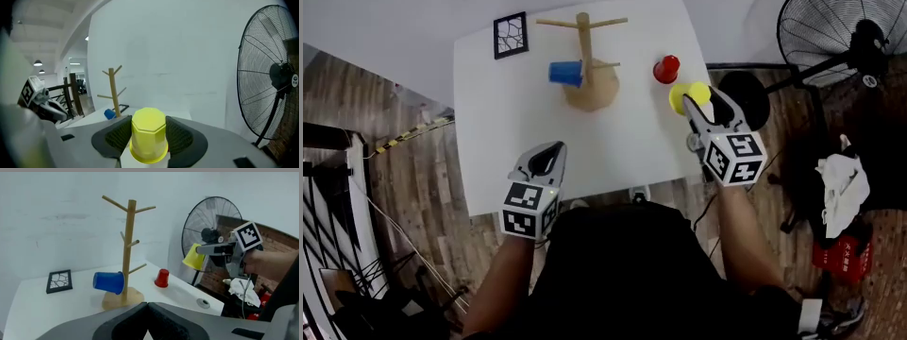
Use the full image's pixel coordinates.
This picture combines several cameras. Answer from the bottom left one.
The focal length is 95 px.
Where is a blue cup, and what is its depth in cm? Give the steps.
Position in the image: (108, 281)
Edge pixels: (93, 283), (124, 283)
Size in pixels = 124 - 93 = 31 px
True size ≈ 8.4 cm
Distance = focal length * true size / size in pixels = 95 * 8.4 / 31 = 25.7 cm
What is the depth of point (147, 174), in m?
0.527
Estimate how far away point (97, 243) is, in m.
0.494
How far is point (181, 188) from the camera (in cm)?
78.4
